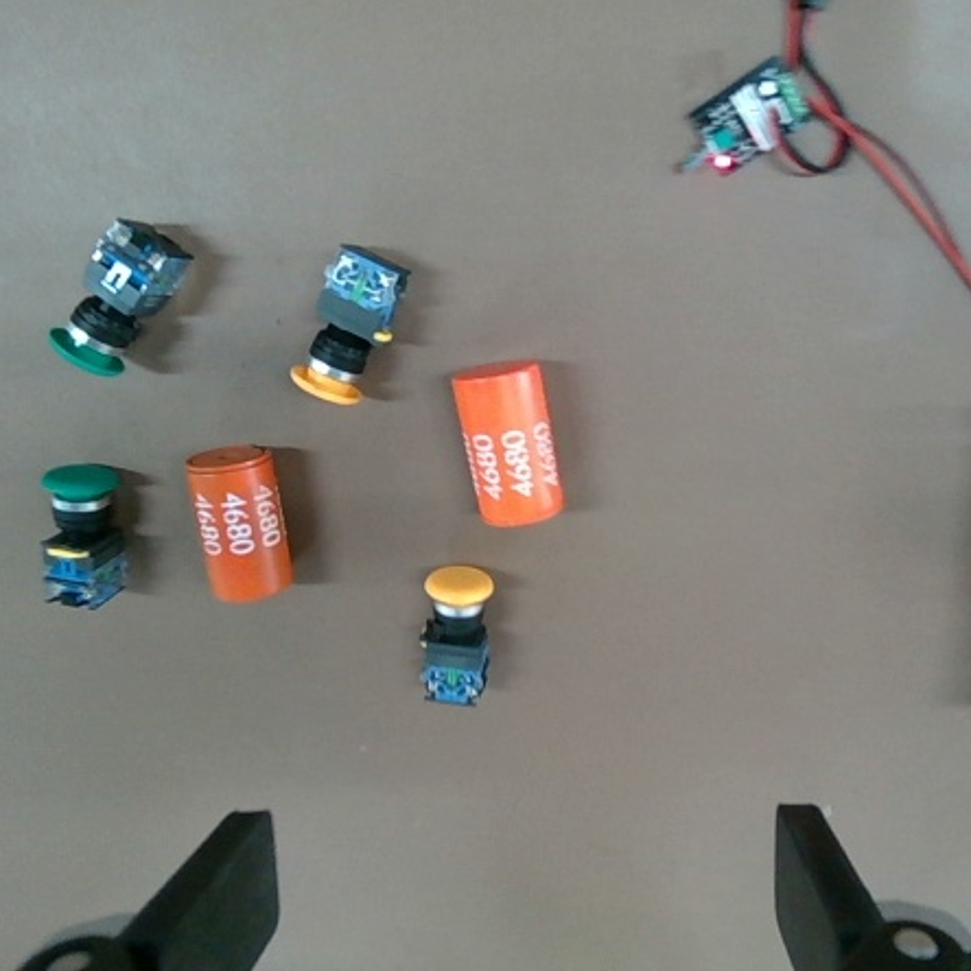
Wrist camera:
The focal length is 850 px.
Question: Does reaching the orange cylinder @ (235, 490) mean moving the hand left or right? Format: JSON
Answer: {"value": "left"}

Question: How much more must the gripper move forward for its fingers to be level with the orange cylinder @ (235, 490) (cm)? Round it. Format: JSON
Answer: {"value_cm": 30}

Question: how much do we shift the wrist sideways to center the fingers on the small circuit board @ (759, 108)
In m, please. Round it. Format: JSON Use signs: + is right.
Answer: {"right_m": 0.09}

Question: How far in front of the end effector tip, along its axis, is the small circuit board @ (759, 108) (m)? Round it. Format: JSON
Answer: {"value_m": 0.26}

